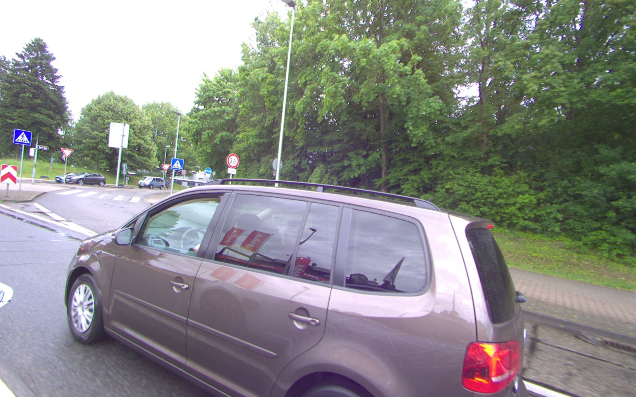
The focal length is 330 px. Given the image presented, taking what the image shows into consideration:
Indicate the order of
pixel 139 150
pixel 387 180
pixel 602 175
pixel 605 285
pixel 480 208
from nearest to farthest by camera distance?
pixel 605 285 → pixel 602 175 → pixel 480 208 → pixel 387 180 → pixel 139 150

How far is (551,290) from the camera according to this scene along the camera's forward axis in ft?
27.1

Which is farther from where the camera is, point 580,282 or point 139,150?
point 139,150

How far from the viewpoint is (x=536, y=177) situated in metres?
15.9

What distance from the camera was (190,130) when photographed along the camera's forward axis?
102 ft

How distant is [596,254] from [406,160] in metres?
9.28

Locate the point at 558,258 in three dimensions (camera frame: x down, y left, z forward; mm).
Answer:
(1840, -8998, 12304)

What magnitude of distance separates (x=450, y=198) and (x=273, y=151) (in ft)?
43.4

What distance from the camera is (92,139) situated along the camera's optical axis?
52.7 metres

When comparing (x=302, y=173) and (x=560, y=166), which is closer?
(x=560, y=166)

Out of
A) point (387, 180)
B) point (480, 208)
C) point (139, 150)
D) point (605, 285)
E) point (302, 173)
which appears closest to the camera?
point (605, 285)

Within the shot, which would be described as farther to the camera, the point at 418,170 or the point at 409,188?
the point at 418,170

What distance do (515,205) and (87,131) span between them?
58787mm

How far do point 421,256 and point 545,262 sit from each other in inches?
481

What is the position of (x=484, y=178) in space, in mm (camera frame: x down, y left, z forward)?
(-1217, -7095, 14080)

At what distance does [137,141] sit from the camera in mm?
55556

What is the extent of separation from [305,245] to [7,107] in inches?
2688

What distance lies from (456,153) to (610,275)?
7.62 metres

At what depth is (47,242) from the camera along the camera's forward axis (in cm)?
695

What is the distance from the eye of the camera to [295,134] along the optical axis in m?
20.5

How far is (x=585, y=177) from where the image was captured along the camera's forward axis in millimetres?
12341

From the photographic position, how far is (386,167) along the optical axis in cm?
1835

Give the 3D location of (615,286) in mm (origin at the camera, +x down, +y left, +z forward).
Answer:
(2274, -8782, 9679)
